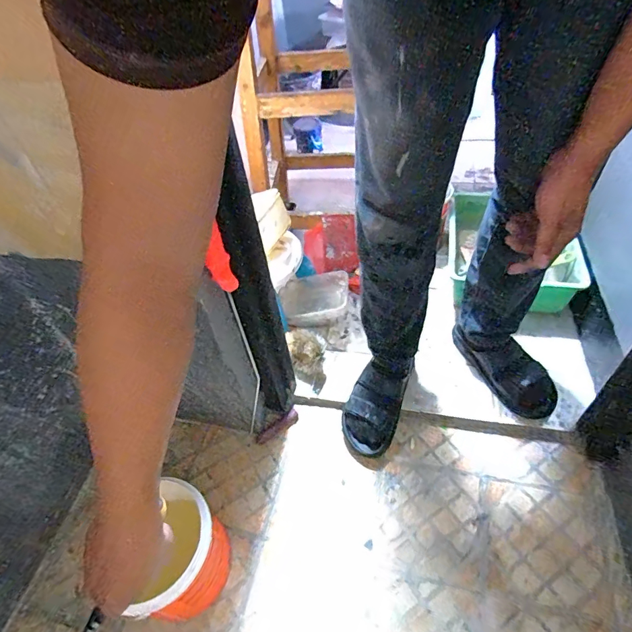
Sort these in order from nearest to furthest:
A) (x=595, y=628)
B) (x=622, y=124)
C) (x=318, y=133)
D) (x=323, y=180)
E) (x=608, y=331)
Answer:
(x=622, y=124), (x=595, y=628), (x=608, y=331), (x=323, y=180), (x=318, y=133)

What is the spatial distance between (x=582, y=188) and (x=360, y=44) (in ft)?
1.077

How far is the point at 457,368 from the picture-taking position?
1.004 meters

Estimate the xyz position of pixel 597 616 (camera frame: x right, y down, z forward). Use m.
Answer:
(0.465, 0.497, 0.678)

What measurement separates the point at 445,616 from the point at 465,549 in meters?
0.114

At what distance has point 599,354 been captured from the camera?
2.949 feet

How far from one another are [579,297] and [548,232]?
63.3cm

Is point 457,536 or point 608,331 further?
point 608,331

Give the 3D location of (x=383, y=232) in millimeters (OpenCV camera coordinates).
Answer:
(107, -133, 656)

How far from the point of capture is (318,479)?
88.2cm

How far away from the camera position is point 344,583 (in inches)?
29.75

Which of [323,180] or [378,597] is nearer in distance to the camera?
[378,597]

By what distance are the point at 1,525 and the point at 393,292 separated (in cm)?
81.0

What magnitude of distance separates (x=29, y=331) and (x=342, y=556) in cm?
70.3

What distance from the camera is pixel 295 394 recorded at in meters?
0.989

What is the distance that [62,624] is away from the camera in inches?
29.34

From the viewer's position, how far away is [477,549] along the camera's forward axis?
2.498 ft

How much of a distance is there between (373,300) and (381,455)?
347mm

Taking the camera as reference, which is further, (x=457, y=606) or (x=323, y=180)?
(x=323, y=180)

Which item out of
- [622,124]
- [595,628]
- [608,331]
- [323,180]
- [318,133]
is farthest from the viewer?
[318,133]

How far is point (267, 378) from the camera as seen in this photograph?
85.0 centimetres

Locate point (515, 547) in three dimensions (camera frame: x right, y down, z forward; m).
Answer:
(0.369, 0.428, 0.761)

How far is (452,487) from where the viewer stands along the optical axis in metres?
0.835
